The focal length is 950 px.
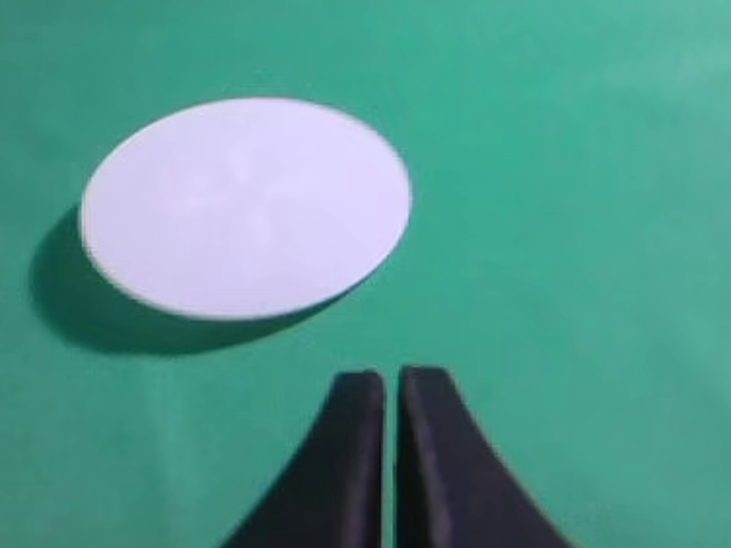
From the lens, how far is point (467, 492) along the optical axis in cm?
8.9

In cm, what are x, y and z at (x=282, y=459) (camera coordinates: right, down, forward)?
(-2.3, 5.2, 27.4)

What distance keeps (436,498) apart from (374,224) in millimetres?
251

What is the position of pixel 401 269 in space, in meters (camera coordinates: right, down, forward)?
(0.012, -0.002, 0.323)

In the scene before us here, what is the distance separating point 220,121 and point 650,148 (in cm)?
16.7

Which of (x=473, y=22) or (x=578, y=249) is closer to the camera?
(x=578, y=249)

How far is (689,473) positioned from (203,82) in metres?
0.27

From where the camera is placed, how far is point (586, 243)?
1.047 feet

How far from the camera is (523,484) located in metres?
0.26

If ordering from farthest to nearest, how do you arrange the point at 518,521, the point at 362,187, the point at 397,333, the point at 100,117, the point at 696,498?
the point at 100,117
the point at 362,187
the point at 397,333
the point at 696,498
the point at 518,521

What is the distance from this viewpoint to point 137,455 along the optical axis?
28.2 cm

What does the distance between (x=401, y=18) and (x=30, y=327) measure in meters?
0.22

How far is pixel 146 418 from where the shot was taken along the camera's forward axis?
0.955ft

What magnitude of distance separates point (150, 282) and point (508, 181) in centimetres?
13.2

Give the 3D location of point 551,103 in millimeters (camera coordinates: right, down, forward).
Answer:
(75, -68, 379)

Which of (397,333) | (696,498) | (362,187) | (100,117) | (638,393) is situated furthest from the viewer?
(100,117)

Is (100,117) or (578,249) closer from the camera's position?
(578,249)

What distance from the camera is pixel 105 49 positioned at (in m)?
0.46

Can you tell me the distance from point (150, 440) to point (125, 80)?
0.689 ft

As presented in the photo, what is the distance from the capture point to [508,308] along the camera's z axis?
30.4cm

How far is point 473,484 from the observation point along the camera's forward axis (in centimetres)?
9.0

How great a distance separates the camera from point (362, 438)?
9.8 centimetres

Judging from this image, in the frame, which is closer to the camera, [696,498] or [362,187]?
[696,498]
